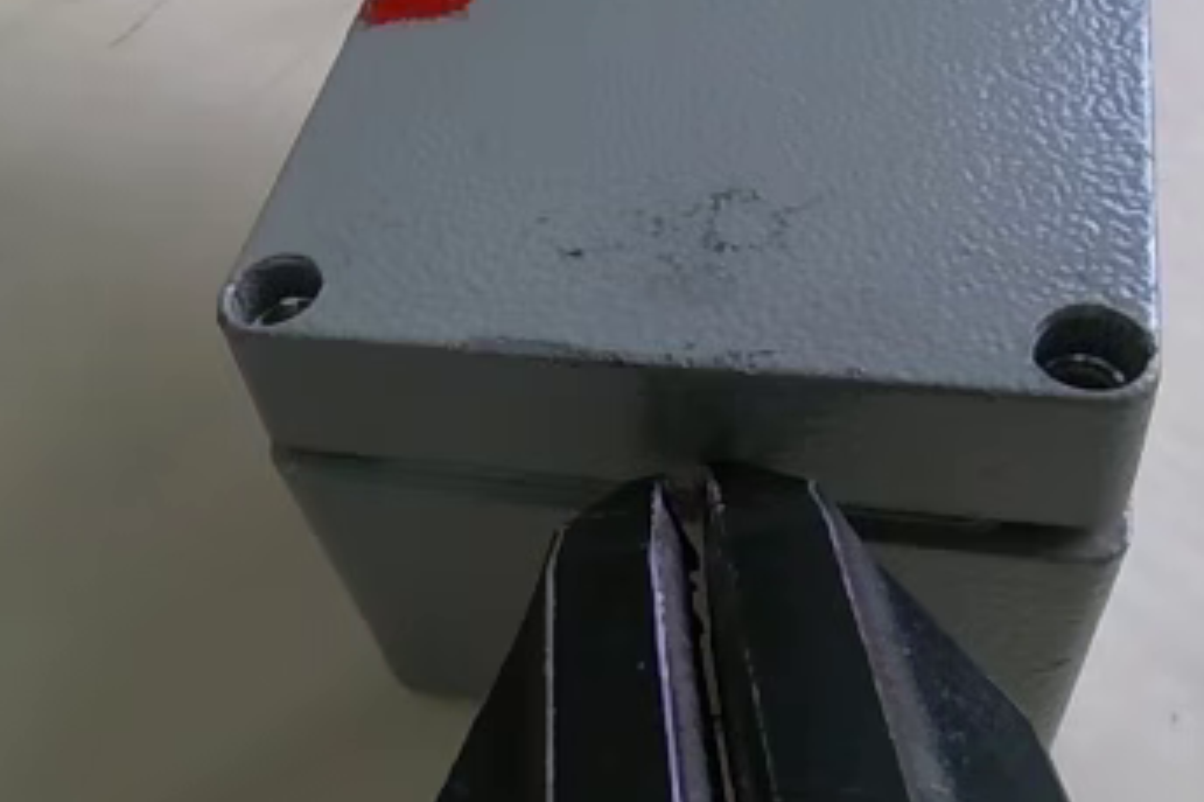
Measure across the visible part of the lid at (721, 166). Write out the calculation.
Physical size ≈ 6.7 cm
Edge pixels: (288, 166), (1149, 166)
Size in the image = 1149 - 288 = 861 px
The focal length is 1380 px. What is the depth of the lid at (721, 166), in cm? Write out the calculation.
Distance = focal length * physical size / size in the image = 1380 * 6.7 / 861 = 10.7 cm
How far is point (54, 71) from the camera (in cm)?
23.9
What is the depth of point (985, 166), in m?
0.10
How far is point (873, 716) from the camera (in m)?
0.07
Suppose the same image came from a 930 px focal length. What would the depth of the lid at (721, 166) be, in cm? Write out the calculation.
Distance = focal length * physical size / size in the image = 930 * 6.7 / 861 = 7.2 cm
